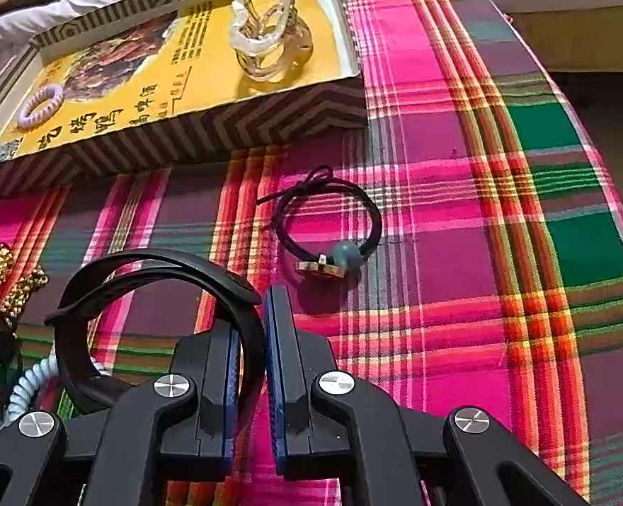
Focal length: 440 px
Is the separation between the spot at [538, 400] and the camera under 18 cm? yes
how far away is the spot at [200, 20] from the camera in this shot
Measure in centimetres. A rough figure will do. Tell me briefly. The depth is 35 cm.
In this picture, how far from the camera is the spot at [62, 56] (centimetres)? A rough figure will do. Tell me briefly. Approximately 38 cm.
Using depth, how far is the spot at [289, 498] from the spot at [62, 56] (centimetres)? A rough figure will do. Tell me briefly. About 47 cm, straight-line.
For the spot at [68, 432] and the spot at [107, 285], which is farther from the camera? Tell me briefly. I think the spot at [107, 285].
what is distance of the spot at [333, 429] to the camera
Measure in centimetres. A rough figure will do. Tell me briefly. The camera is 8 cm from the spot at [333, 429].
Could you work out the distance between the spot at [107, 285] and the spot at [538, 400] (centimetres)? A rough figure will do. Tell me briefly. Approximately 15 cm.
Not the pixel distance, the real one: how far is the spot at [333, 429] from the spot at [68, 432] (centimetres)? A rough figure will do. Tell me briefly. Approximately 5 cm.
